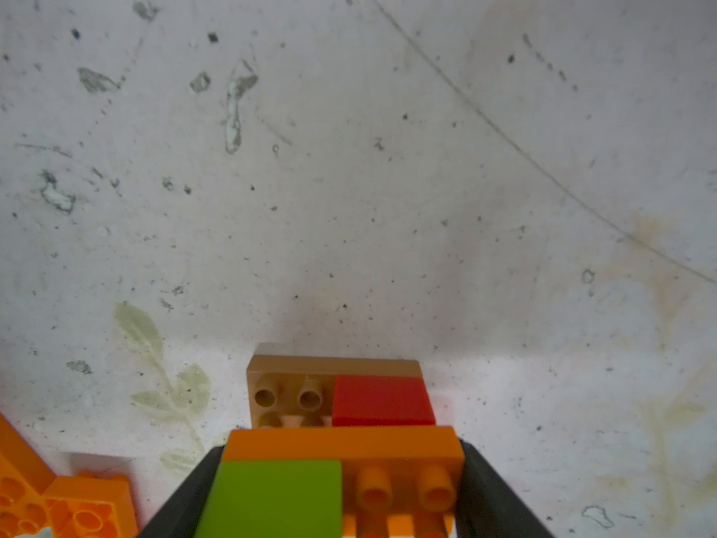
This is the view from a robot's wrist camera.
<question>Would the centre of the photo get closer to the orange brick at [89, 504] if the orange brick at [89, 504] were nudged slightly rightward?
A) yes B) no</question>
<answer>A</answer>
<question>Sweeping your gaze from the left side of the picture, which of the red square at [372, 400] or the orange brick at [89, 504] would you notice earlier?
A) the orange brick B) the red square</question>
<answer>A</answer>
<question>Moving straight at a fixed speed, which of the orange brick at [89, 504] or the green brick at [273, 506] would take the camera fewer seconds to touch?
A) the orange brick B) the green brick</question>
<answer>B</answer>
